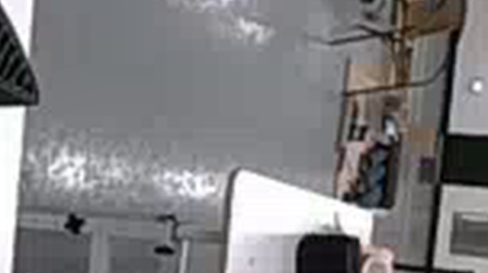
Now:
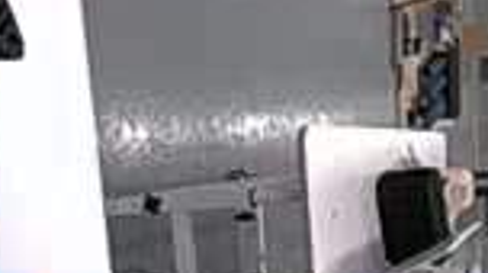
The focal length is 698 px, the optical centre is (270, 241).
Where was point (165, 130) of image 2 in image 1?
[102, 161]
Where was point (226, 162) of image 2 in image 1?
[157, 204]
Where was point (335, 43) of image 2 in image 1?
[285, 114]
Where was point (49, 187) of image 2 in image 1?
out of view
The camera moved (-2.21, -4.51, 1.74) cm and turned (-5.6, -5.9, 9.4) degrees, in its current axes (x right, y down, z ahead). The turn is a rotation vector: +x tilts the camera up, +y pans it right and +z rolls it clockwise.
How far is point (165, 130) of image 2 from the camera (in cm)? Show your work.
In image 1: (102, 161)
Lens distortion: small
With the camera's turn undone = (102, 161) rotated by (5.6, 5.9, -9.4) degrees = (158, 116)
Parallax in y = 116 − 130 = -14 px
Pixels from centre = 116 − 241 = -125 px
Depth = (focal length × move down − pixels from centre × move ahead) ÷ parallax = (698 × (-4.51) − (-125) × 1.74) ÷ (-14) = (-3147.98 − (-217.5)) ÷ (-14) = -2930.48 ÷ (-14) = 209.3 cm
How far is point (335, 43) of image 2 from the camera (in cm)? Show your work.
In image 1: (285, 114)
Lens distortion: small
With the camera's turn undone = (285, 114) rotated by (5.6, 5.9, -9.4) degrees = (331, 34)
Parallax in y = 34 − 43 = -9 px, too small to triangulate
Estimated depth ≈ 349.5 cm
